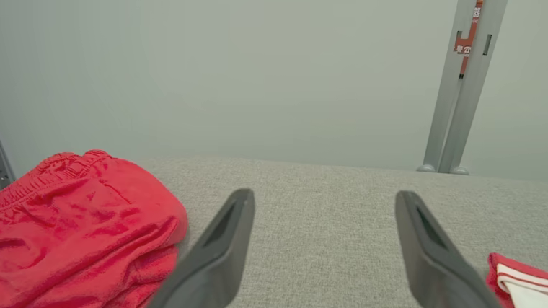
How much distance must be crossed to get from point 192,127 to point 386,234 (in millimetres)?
557

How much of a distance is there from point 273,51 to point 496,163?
19.71 inches

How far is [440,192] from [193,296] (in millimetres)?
351

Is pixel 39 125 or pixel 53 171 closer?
pixel 53 171

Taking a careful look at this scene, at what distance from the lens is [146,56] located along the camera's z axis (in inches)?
28.35

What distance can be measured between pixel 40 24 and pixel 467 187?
0.81 m

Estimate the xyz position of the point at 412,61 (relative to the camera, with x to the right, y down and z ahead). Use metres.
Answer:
(0.252, -0.168, 0.631)

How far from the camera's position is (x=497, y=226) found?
0.30m

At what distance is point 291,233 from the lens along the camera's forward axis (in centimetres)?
29.7

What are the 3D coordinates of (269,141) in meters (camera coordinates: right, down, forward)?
(-0.007, -0.026, 0.747)

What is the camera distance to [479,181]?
1.275 feet

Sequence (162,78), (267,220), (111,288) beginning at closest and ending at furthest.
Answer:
(111,288)
(267,220)
(162,78)

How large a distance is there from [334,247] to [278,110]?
18.44 inches

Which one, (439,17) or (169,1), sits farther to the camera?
(169,1)

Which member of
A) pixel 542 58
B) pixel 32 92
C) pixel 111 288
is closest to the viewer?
pixel 111 288

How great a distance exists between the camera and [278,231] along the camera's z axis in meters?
0.30

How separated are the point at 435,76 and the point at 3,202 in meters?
0.64

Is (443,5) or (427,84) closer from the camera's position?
(443,5)

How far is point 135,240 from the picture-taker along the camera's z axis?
0.24 meters

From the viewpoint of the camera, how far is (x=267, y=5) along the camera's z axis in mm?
640

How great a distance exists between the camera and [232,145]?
76.7 centimetres

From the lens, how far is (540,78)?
23.54 inches

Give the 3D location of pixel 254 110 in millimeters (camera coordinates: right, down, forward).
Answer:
(-37, -86, 726)
